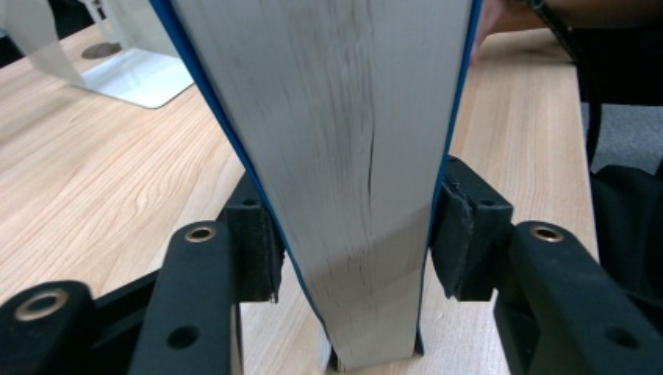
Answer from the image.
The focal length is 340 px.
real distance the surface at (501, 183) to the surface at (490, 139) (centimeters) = 4.6
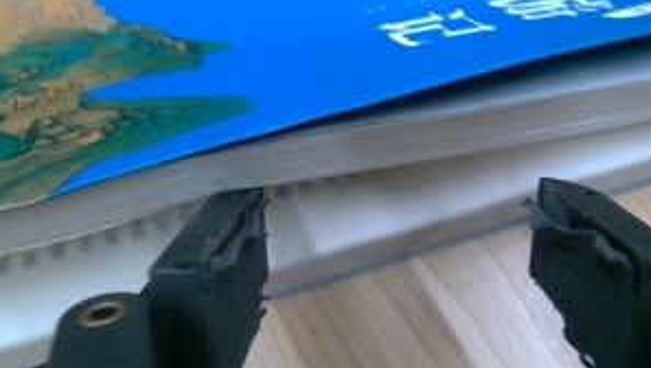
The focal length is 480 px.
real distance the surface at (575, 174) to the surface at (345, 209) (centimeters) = 6.1
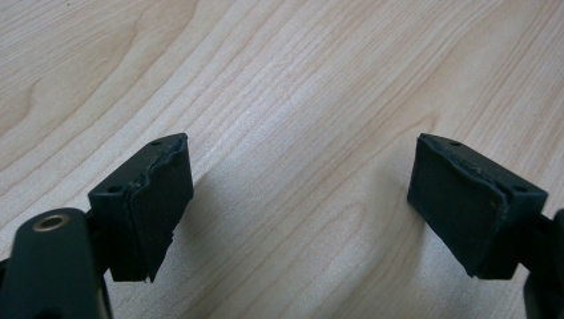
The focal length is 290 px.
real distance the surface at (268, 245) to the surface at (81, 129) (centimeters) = 8.6
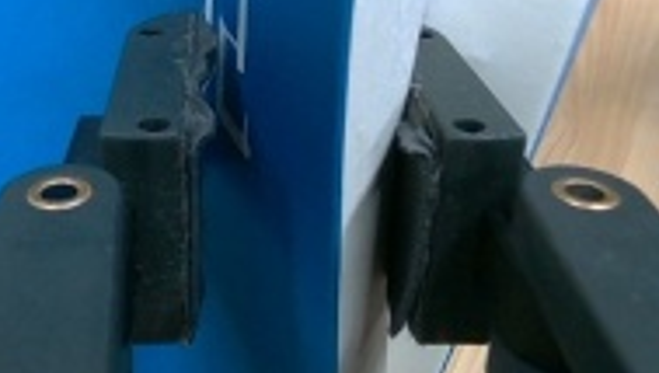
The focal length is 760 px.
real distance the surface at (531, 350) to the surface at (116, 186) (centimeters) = 4.4
